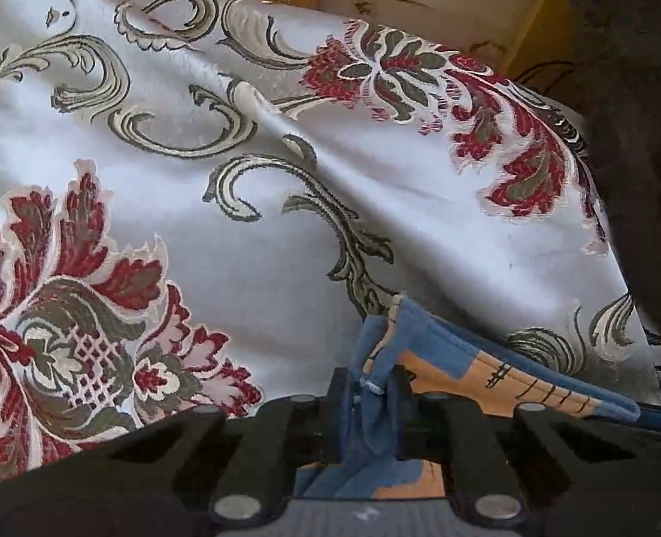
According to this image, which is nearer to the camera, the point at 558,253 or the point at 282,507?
the point at 282,507

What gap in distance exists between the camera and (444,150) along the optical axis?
0.173m

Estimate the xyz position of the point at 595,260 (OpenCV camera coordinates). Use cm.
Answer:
(10.7, -0.4, 15.7)

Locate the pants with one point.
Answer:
[458,364]

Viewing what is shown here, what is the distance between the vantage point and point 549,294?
0.159m

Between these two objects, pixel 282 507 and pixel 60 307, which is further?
pixel 60 307

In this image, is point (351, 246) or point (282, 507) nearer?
point (282, 507)

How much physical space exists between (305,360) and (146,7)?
238mm

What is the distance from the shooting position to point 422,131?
0.177 m

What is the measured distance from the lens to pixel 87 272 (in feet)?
0.538

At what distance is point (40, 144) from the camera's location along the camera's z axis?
6.94 inches

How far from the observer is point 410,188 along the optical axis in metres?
0.163

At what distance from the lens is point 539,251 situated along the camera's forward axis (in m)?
0.160

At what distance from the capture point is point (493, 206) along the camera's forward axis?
0.165 metres

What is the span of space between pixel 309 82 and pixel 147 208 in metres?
0.095

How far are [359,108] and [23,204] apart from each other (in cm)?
15.8

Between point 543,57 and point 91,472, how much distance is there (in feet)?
1.114

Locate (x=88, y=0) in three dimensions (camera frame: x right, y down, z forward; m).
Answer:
(-0.141, -0.150, 0.191)
